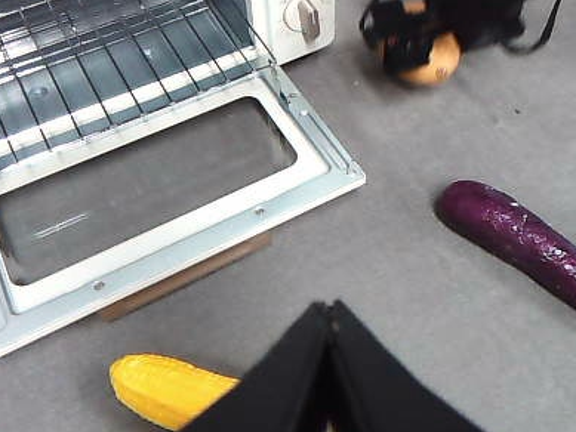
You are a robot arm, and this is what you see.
**Question:** What offset, measured in the gripper's frame, separates the fingertips from the yellow corn cob near (x=168, y=391)?
**Answer:** 10.1 cm left, 19.8 cm down, 24.7 cm forward.

